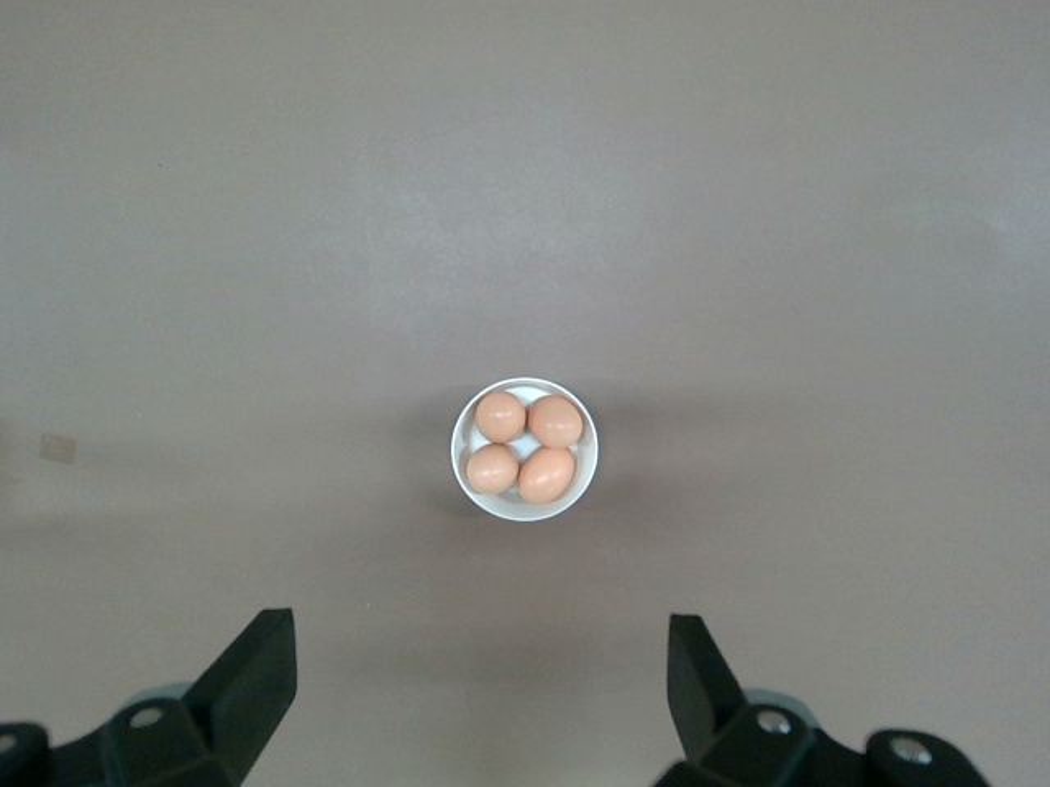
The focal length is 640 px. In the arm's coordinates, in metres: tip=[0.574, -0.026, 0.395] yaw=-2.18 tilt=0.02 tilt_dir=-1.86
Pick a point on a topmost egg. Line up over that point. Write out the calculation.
Topmost egg: at (501, 413)
Spot straight below the gripper: (502, 424)
Error right in the picture ≈ -0.001 m
Error up in the picture ≈ 0.009 m
Picture right, in the arm's axes = (cos(yaw), sin(yaw)) = (cos(-2.18), sin(-2.18)) = (-0.572, -0.820)
Picture up, in the arm's axes = (-sin(yaw), cos(yaw)) = (0.820, -0.572)
Move = error right × picture right + error up × picture up = -0.001 × (-0.572, -0.820) + 0.009 × (0.820, -0.572) = (0.008, -0.004) m
New position = tip + move = (0.574, -0.026) + (0.008, -0.004) = (0.582, -0.030) m
Length of the move = √(0.008² + (-0.004)²) = 0.009 m
Lined up before the move (within 0.02 m)? 0.009 < 0.02, so yes
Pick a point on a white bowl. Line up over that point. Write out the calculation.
White bowl: at (509, 507)
Spot straight below the gripper: (502, 424)
Error right in the picture ≈ 0.005 m
Error up in the picture ≈ -0.071 m
Picture right, in the arm's axes = (cos(yaw), sin(yaw)) = (cos(-2.18), sin(-2.18)) = (-0.572, -0.820)
Picture up, in the arm's axes = (-sin(yaw), cos(yaw)) = (0.820, -0.572)
Move = error right × picture right + error up × picture up = 0.005 × (-0.572, -0.820) + (-0.071) × (0.820, -0.572) = (-0.061, 0.037) m
New position = tip + move = (0.574, -0.026) + (-0.061, 0.037) = (0.513, 0.011) m
Length of the move = √((-0.061)² + 0.037²) = 0.071 m
Lined up before the move (within 0.02 m)? 0.071 ≥ 0.02, so no
